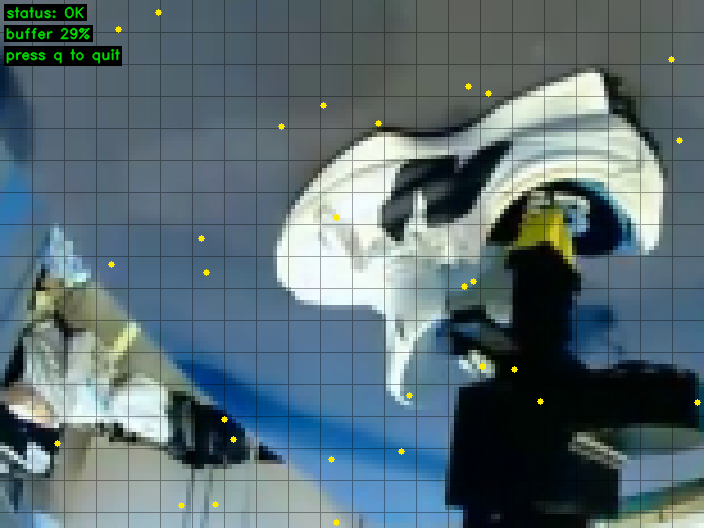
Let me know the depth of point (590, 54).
0.304 metres.
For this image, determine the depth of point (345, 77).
0.346 metres.
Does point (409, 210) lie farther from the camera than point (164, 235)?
No.
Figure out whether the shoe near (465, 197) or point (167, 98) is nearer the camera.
The shoe near (465, 197).
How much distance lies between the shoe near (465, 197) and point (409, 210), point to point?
0.042 metres.
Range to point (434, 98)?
0.346 metres.
